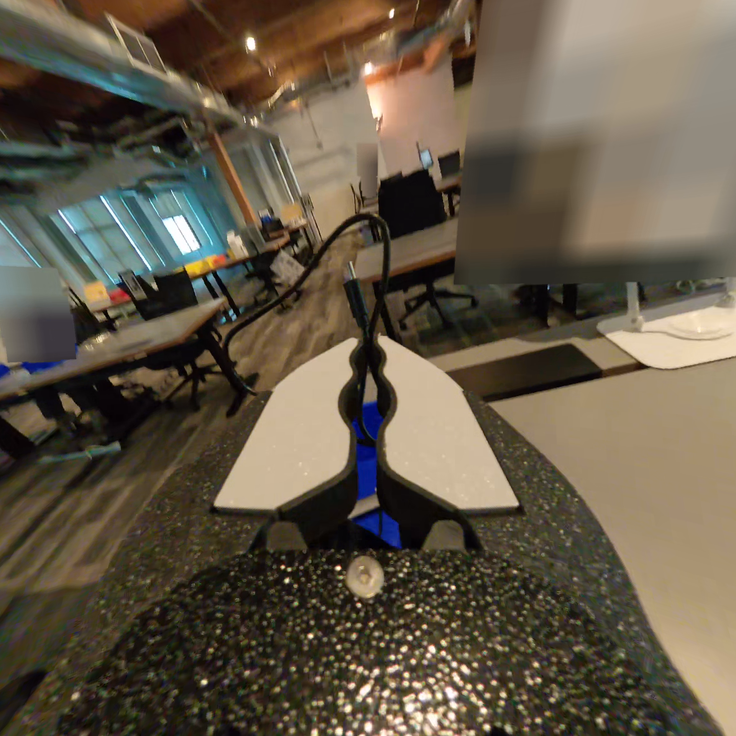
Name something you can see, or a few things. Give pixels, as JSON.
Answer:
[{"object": "thin black USB cable", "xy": [318, 258]}, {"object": "blue bin", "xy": [368, 458]}]

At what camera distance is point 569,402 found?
18.06 inches

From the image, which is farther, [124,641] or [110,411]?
[110,411]

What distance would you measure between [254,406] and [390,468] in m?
0.044

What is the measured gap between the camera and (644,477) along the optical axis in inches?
13.48

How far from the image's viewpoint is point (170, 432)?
7.936 feet

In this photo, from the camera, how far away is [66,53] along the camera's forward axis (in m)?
2.395

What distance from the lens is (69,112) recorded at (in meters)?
4.376

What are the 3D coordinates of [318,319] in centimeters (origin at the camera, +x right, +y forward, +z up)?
(-55.8, 347.3, 54.5)

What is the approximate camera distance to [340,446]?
7.8 cm

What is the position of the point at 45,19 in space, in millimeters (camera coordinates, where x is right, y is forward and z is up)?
(-2256, 2162, 2441)

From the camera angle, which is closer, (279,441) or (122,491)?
(279,441)

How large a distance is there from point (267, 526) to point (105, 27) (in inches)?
181.53

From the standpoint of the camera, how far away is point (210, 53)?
4.203m

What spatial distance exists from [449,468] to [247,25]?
6214mm

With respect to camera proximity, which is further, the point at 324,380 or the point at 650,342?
the point at 650,342

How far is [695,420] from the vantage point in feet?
1.243

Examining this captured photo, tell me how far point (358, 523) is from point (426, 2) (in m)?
7.518
